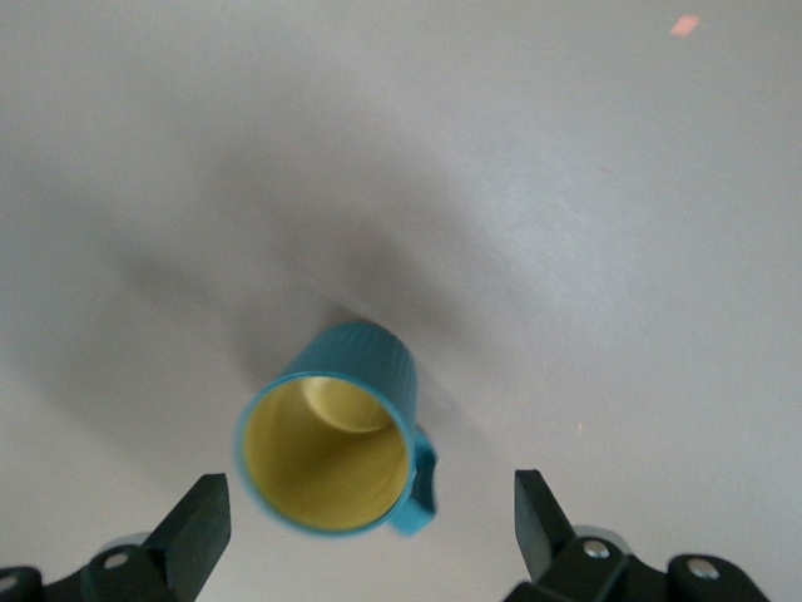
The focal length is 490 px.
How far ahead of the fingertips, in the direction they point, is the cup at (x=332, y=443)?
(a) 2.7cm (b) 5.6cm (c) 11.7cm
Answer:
(c) 11.7cm
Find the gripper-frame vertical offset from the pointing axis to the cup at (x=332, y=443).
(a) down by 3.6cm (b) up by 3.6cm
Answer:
(a) down by 3.6cm
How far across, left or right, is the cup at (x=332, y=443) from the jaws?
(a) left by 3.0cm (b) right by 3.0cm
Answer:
(a) left by 3.0cm
